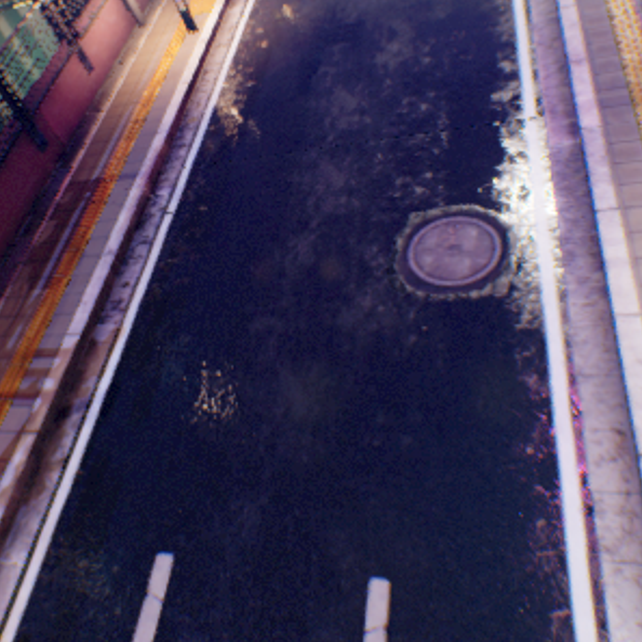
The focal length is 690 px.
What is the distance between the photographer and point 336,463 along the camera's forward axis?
7.22 metres

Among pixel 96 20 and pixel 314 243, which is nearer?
pixel 314 243

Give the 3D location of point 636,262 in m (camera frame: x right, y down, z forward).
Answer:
(3.08, -0.66, 7.34)

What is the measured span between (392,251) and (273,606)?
4.08 m

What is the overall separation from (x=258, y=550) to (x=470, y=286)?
354 cm

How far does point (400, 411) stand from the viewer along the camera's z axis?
24.1ft

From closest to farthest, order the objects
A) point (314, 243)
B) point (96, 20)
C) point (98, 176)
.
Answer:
point (314, 243) < point (98, 176) < point (96, 20)

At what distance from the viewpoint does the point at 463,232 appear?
8.45 metres

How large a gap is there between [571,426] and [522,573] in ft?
4.50

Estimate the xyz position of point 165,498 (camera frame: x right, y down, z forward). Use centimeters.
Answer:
(-167, 178, 751)

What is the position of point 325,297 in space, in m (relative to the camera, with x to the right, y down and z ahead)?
(0.01, -0.34, 8.46)

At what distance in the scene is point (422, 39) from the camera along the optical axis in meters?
11.0

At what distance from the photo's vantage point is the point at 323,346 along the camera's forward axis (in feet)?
26.4

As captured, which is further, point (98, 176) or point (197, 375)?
point (98, 176)

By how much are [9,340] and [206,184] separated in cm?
365

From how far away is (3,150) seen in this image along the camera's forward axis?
33.0ft

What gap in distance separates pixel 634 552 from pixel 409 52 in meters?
7.78

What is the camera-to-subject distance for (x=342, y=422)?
745 centimetres

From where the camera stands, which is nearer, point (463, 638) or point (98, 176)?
point (463, 638)

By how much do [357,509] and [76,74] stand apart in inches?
376

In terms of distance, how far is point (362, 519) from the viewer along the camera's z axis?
685 centimetres

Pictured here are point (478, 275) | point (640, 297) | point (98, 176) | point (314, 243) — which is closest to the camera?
point (640, 297)

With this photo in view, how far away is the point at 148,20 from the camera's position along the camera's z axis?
14.1 metres
